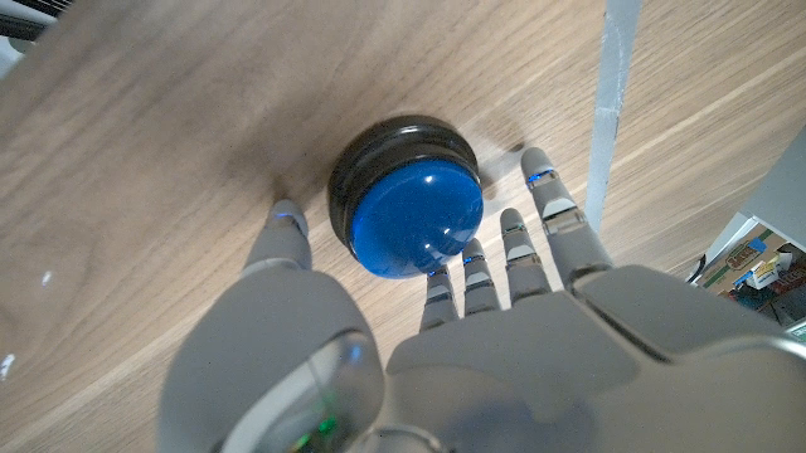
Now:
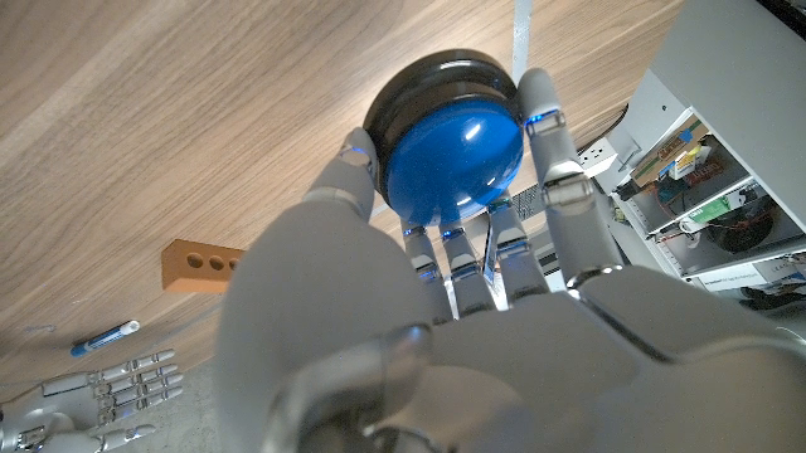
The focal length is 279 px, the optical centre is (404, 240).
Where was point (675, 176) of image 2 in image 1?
[756, 285]
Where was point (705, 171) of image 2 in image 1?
[793, 278]
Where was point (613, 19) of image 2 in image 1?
[689, 203]
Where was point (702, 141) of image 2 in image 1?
[780, 250]
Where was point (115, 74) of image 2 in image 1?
[176, 345]
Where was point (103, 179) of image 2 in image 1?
[145, 417]
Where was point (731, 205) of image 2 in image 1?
out of view
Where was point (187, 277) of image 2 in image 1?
out of view
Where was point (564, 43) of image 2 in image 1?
[636, 229]
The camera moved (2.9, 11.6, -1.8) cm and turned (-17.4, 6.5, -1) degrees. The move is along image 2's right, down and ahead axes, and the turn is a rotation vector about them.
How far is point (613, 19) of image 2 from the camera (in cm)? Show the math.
In image 1: (689, 203)
Lens distortion: small, but non-square pixels can throw off triangulation
Depth: about 33.5 cm
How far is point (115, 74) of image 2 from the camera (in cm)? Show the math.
In image 1: (176, 345)
Lens distortion: small, but non-square pixels can throw off triangulation
Depth: about 20.1 cm
